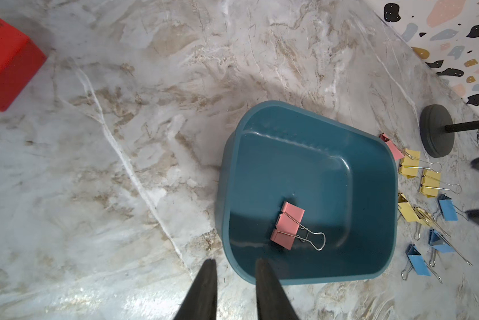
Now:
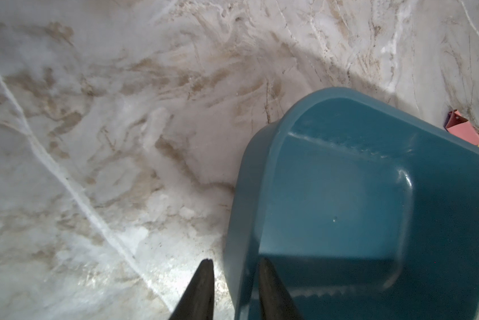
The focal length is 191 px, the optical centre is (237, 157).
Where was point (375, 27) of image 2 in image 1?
[320, 75]
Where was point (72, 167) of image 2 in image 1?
[125, 145]
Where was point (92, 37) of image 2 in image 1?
[144, 72]
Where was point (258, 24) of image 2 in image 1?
[242, 70]
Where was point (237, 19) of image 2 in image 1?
[229, 66]
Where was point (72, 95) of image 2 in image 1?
[130, 103]
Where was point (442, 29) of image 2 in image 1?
[369, 79]
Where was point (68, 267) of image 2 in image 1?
[115, 208]
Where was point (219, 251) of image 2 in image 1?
[212, 212]
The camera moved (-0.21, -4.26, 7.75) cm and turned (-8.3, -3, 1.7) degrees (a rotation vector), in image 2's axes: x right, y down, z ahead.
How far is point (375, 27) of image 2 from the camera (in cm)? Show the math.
Match in image 1: (320, 75)
Lens distortion: small, but non-square pixels can throw off triangulation
Depth ~ 20.5 cm
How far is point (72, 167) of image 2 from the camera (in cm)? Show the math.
Match in image 1: (125, 145)
Lens distortion: small
Without the rotation = (125, 145) rotated by (8.3, 3, -1.7) degrees = (135, 121)
Shift in x = 135 - 72 = 63 px
Pixels from centre = 135 - 237 = -102 px
Depth = (focal length * move right - pixels from centre * move ahead) / shift = (191 * (-0.21) - (-102) * 7.75) / 63 = (-40.11 - (-790.5)) / 63 = 750.39 / 63 = 11.9 cm
